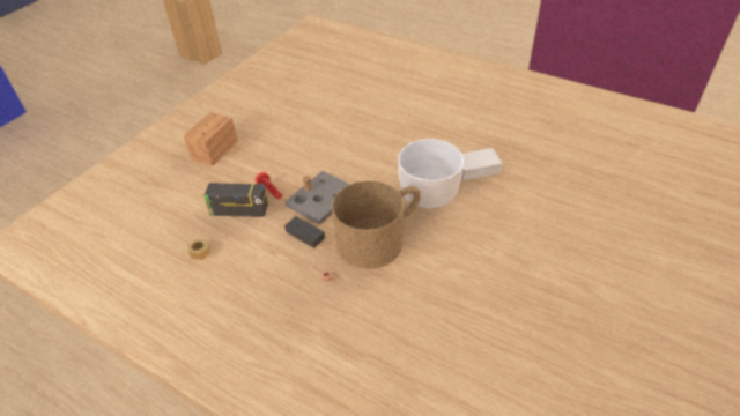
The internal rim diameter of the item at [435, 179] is 9 centimetres.
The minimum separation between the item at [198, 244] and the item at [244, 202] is 6 centimetres.
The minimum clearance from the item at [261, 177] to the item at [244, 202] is 1 centimetre.
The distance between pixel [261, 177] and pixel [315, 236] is 15 centimetres.
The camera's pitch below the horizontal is 45 degrees.
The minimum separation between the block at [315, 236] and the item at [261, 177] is 5 centimetres.
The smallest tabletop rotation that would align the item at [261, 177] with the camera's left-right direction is 53 degrees.
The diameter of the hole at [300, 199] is 2 centimetres.
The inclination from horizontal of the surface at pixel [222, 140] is 90 degrees.
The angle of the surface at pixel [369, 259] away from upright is 1 degree.
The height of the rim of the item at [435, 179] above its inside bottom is 6 centimetres.
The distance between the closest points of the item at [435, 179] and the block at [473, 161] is 1 centimetre.
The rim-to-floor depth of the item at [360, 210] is 7 centimetres.
